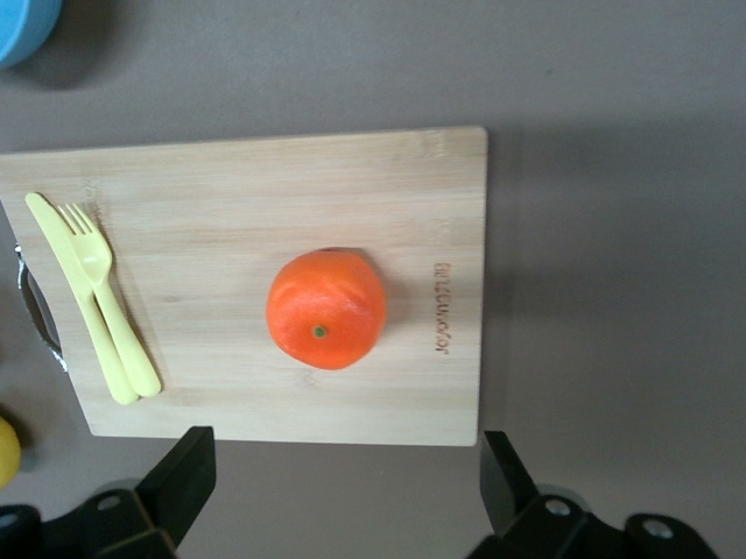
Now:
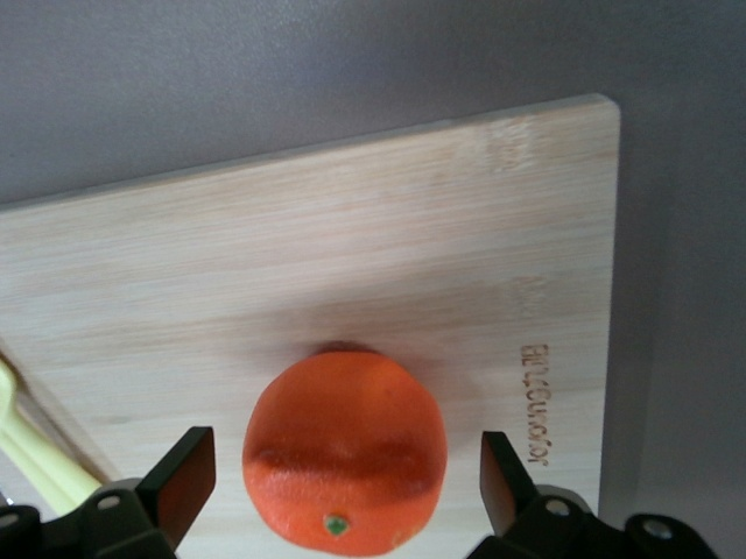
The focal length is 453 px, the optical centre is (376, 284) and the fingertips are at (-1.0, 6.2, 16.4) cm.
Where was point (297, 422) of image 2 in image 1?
[303, 277]
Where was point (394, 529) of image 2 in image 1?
[353, 340]
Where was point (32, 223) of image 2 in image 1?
[161, 154]
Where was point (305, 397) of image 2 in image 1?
[309, 265]
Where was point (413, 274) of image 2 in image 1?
[378, 210]
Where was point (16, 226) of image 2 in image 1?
[152, 155]
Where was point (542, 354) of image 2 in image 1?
[446, 270]
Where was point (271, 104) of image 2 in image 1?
[313, 108]
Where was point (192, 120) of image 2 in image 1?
[268, 110]
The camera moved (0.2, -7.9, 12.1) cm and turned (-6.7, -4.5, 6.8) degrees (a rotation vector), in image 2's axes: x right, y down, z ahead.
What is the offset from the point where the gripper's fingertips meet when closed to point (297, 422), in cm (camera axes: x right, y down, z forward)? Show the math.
In image 1: (303, 277)
Lens distortion: small
Corrected for the turn = (303, 277) rotated by (6.7, 4.5, -6.8) degrees = (335, 231)
Disparity in y = 231 - 422 = -191 px
Pixels from centre = 231 - 284 = -53 px
Depth = (focal length * move down - pixels from centre * move ahead) / disparity = (453 * (-7.9) - (-53) * 12.1) / (-191) = (-3578.7 - (-641.3)) / (-191) = -2937.4 / (-191) = 15.4 cm
Right of the camera = (x - centre x) * depth / focal length = (297 - 376) * 15.4 / 453 = -2.7 cm
Down from the camera = (y - centre y) * depth / focal length = (422 - 284) * 15.4 / 453 = 4.7 cm
Offset = (right, down, depth) - fingertips = (-2.7, 4.7, 15.4) - (-1.0, 6.2, 16.4) = (-1.7, -1.5, -1.0) cm
Would the fingertips close on that exact spot? maybe
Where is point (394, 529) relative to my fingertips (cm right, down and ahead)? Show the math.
In image 1: (353, 340)
Lens distortion: small
Corrected for the turn = (353, 340) rotated by (6.7, 4.5, -6.8) degrees = (392, 287)
Disparity in y = 287 - 529 = -242 px
Pixels from centre = 287 - 284 = 3 px
Depth = (focal length * move down - pixels from centre * move ahead) / disparity = (453 * (-7.9) - 3 * 12.1) / (-242) = (-3578.7 - 36.3) / (-242) = -3615 / (-242) = 14.9 cm
Right of the camera = (x - centre x) * depth / focal length = (394 - 376) * 14.9 / 453 = 0.6 cm
Down from the camera = (y - centre y) * depth / focal length = (529 - 284) * 14.9 / 453 = 8.1 cm
Offset = (right, down, depth) - fingertips = (0.6, 8.1, 14.9) - (-1.0, 6.2, 16.4) = (1.6, 1.9, -1.5) cm
Would the fingertips close on that exact spot? no
